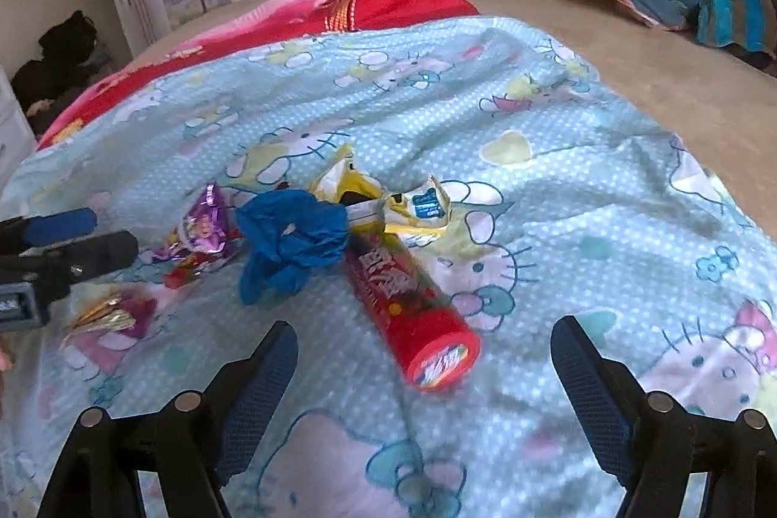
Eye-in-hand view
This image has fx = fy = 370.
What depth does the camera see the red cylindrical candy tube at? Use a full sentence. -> The z-distance from the camera to the red cylindrical candy tube is 143 millimeters.
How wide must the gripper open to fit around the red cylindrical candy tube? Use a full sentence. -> In reality, the red cylindrical candy tube is 31 millimeters wide.
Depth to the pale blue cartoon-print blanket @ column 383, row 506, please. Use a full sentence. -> The pale blue cartoon-print blanket sits 121 millimeters from the camera.
